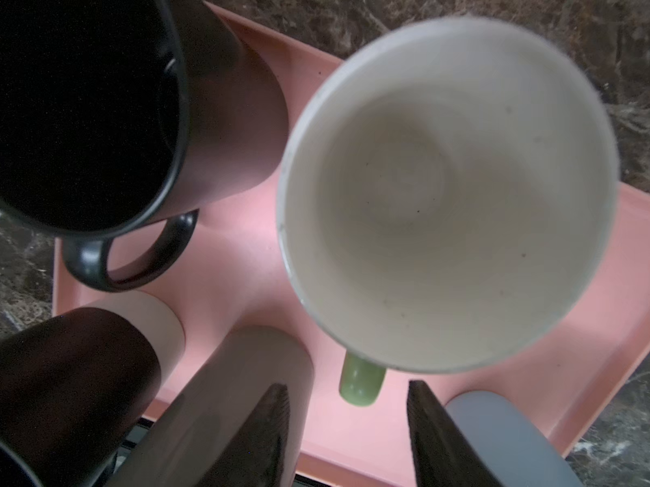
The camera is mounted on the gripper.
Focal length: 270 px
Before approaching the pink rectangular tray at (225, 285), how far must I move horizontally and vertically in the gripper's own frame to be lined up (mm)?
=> 87 left, then 23 down
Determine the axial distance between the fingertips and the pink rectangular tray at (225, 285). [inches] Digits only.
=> 3.8
